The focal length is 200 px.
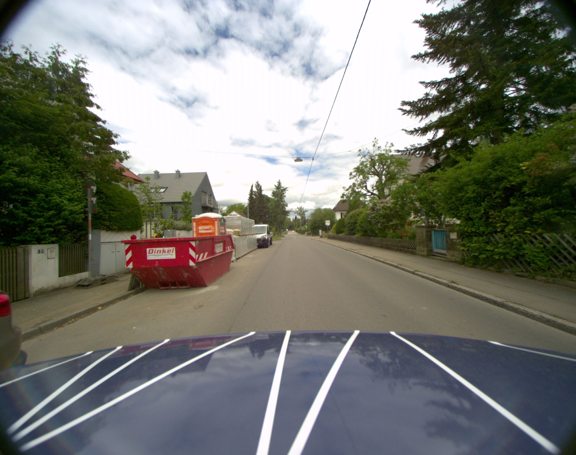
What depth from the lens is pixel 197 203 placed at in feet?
96.9

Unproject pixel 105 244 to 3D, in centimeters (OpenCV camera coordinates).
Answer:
(-600, 47, 662)

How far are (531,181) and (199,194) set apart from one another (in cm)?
3202

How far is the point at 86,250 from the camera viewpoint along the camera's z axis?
590 cm

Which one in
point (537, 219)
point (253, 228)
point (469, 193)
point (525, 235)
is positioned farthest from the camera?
point (253, 228)

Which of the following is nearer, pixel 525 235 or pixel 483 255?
pixel 525 235

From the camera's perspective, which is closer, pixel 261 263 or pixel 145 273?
pixel 145 273

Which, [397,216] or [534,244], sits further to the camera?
[397,216]

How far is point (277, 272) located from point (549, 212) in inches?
304

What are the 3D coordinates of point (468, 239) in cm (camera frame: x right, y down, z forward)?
(600, 33, 675)

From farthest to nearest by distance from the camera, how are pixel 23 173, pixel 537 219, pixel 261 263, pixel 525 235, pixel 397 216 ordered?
pixel 397 216, pixel 261 263, pixel 525 235, pixel 537 219, pixel 23 173

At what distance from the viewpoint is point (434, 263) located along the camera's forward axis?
26.7ft

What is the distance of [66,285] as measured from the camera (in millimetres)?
5288

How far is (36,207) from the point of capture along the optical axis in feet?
15.2

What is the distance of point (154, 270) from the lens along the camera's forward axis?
482 centimetres

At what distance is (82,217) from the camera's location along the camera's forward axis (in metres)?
5.51

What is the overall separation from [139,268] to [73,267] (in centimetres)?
252

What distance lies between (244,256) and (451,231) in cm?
1030

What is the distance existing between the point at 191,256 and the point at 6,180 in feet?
12.5

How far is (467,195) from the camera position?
20.4 feet

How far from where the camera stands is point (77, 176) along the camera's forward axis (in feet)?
19.4

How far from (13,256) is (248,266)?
6614 mm

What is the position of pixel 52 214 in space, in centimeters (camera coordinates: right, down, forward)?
(-572, -36, 489)
